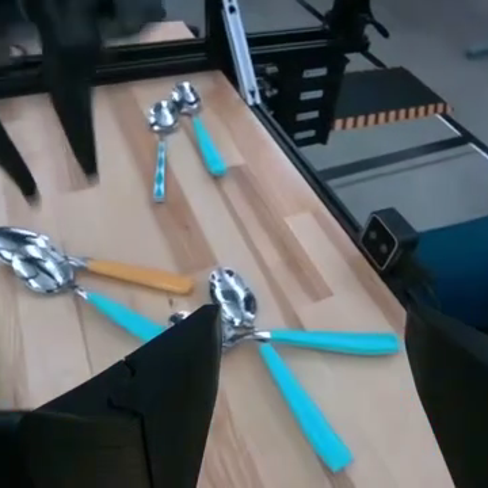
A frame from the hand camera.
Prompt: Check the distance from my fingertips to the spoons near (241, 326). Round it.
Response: 27 centimeters

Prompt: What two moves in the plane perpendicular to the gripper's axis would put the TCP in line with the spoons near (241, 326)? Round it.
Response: 4 centimeters to the left; 13 centimeters down

